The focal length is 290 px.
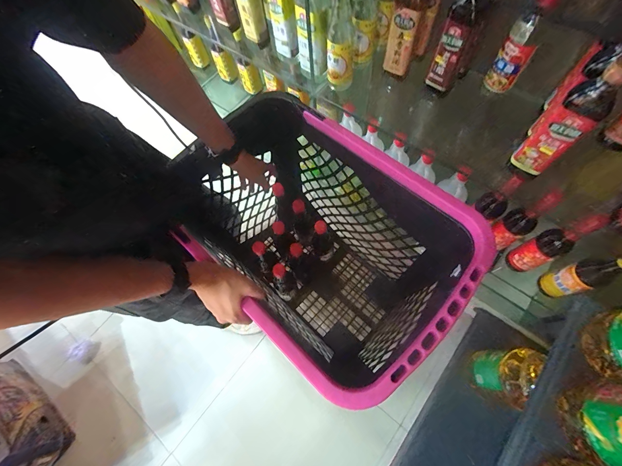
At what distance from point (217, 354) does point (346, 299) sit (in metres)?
0.77

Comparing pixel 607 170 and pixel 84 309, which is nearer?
pixel 84 309

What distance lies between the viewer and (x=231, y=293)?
443 mm

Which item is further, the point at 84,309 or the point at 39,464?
the point at 39,464

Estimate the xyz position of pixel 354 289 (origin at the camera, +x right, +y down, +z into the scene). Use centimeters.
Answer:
(13.7, 17.6, 91.2)

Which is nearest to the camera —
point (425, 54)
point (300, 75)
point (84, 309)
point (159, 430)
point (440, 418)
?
point (84, 309)

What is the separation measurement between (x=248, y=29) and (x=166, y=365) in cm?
129.6

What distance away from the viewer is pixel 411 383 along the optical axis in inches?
44.33

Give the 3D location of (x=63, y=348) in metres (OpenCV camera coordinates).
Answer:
(-1.077, 0.506, 1.269)

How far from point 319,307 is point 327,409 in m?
0.62

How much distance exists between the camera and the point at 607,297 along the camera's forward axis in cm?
68.6

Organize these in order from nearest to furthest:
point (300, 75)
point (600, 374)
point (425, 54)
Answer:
point (600, 374)
point (425, 54)
point (300, 75)

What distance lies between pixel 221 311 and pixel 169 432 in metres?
1.04

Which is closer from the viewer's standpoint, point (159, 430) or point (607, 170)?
point (607, 170)

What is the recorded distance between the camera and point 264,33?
32.13 inches

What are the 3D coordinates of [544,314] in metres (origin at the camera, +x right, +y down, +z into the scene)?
(0.674, 0.235, 0.841)

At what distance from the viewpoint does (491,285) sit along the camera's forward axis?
0.96 meters

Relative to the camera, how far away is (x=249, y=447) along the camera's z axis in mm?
1155

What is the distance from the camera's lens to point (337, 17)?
597 mm

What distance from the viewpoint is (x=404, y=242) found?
0.67m

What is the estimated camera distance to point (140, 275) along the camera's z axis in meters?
0.35

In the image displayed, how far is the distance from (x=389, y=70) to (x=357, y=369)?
784 millimetres

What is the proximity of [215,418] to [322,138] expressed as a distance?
3.900 ft
